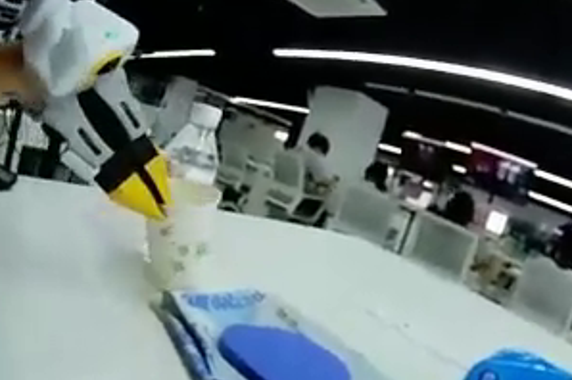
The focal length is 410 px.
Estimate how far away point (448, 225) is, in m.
2.529
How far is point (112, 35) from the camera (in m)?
0.248
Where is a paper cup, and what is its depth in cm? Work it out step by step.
Pixel: (177, 240)
Opposite edges: (147, 230), (212, 240)
Size in pixels = sqrt((212 - 147)^2 + (240 - 230)^2) = 66 px
Physical size ≈ 6.0 cm
Depth = focal length * physical size / size in pixels = 410 * 6.0 / 66 = 37.3 cm
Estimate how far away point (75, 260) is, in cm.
37.6
